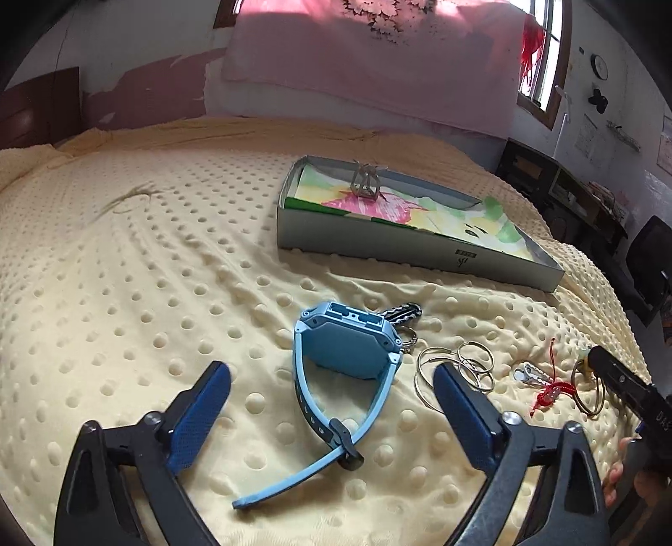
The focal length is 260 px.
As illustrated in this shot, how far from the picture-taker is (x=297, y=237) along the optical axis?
0.653 feet

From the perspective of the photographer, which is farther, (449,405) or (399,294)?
(399,294)

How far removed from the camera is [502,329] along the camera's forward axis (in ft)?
0.568

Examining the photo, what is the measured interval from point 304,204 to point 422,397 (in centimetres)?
15.1

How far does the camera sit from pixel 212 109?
0.859 metres

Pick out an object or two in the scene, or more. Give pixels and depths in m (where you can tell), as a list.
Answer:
- pink curtain (378, 63)
- light blue smartwatch (351, 342): 0.124 m
- shallow grey box (420, 252): 0.208 m

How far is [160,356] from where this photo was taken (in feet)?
0.386

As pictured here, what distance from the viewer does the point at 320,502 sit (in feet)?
0.265

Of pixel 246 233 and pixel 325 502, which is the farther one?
pixel 246 233

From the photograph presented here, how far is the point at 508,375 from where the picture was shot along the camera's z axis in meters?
0.144

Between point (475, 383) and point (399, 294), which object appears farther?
point (399, 294)

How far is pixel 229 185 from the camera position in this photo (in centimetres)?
28.3

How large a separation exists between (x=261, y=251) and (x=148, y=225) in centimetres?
12.7

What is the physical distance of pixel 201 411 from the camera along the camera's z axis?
79mm

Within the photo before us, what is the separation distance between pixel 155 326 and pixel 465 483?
191mm

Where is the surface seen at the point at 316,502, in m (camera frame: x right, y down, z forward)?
(-0.007, 0.086, 0.080)

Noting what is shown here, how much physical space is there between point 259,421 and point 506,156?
1.429 meters

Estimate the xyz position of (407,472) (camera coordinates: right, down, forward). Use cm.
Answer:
(3.5, 8.3, 9.5)
